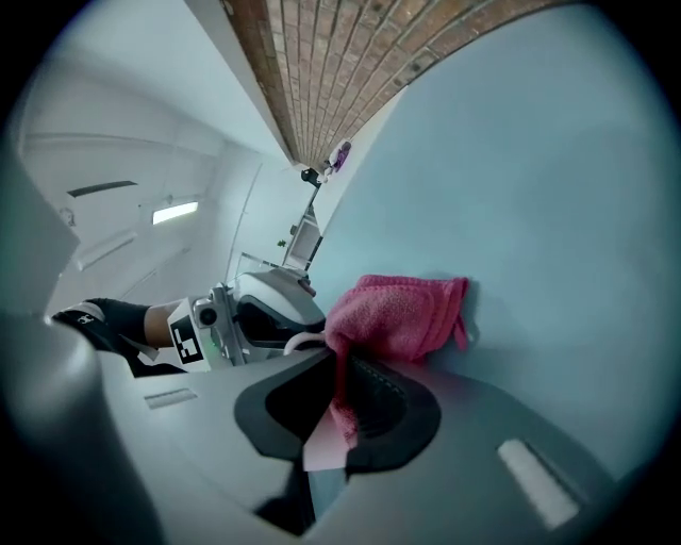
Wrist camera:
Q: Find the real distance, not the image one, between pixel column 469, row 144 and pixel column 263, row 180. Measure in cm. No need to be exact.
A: 381
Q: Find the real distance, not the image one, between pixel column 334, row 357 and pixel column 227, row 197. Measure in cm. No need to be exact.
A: 418
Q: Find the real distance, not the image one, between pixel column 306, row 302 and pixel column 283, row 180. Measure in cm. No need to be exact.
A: 366
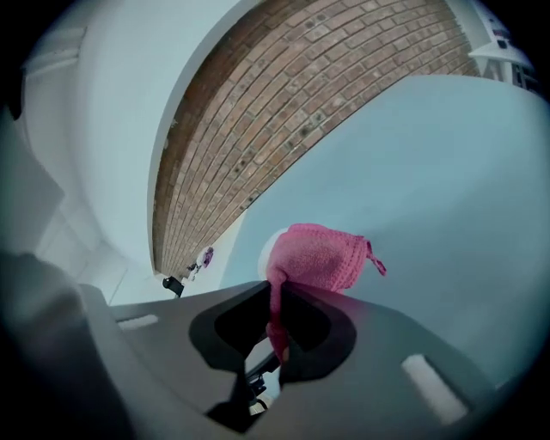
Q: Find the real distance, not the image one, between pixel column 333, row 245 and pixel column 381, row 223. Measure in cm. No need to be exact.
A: 13
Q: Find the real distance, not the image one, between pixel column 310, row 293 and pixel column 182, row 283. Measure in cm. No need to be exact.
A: 191
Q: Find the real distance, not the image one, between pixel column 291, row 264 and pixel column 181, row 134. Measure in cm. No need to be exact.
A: 85
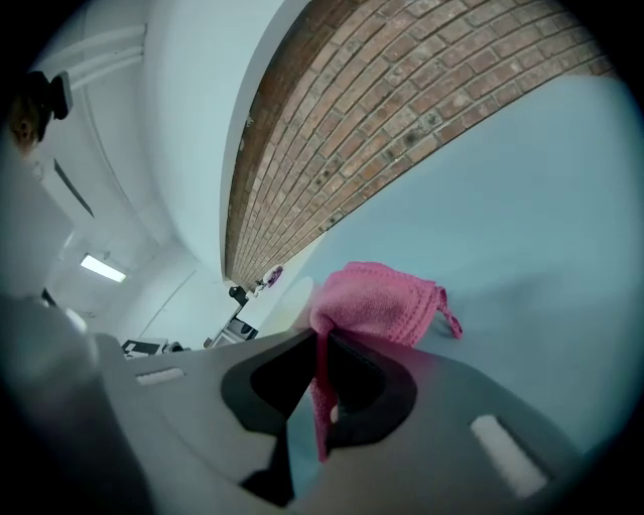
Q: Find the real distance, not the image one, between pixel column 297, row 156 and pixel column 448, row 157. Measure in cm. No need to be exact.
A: 55
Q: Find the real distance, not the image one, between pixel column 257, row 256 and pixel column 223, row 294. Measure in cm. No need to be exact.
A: 220
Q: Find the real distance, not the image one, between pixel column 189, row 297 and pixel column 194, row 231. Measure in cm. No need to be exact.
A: 192
